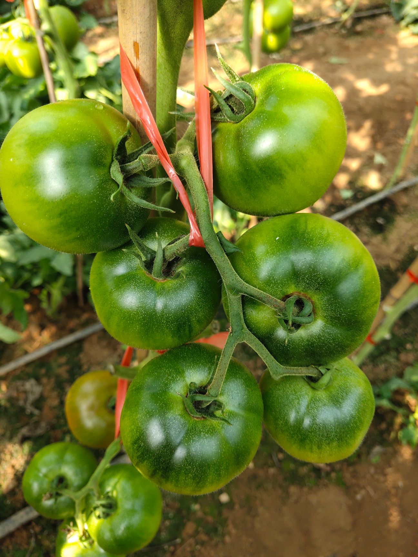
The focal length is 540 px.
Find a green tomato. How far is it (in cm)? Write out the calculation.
Position in the image: (311, 279)
Edge pixels: (272, 218), (344, 355)
Span in pixels = √((344 − 272)² + (355 − 218)²) = 155 px
True span ≈ 7.9 cm
Depth = focal length × true span ÷ span in pixels = 540 × 7.9 ÷ 155 = 27.5 cm
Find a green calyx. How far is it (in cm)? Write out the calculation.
Position in the image: (135, 171)
Edge pixels: (128, 122), (146, 208)
Span in pixels = √((146 − 128)² + (208 − 122)²) = 88 px
True span ≈ 4.2 cm
Depth = focal length × true span ÷ span in pixels = 540 × 4.2 ÷ 88 = 25.8 cm
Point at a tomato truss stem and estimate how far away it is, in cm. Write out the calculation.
Position in the image: (229, 278)
Edge pixels: (180, 142), (273, 378)
Span in pixels = √((273 − 180)² + (378 − 142)²) = 254 px
True span ≈ 12.2 cm
Depth = focal length × true span ÷ span in pixels = 540 × 12.2 ÷ 254 = 25.9 cm
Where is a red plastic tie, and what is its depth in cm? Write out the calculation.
Position in the image: (156, 141)
Edge pixels: (120, 44), (202, 247)
Span in pixels = √((202 − 120)² + (247 − 44)²) = 219 px
True span ≈ 10.5 cm
Depth = focal length × true span ÷ span in pixels = 540 × 10.5 ÷ 219 = 25.9 cm
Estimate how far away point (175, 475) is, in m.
0.281
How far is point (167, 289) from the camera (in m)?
0.281
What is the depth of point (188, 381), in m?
0.293
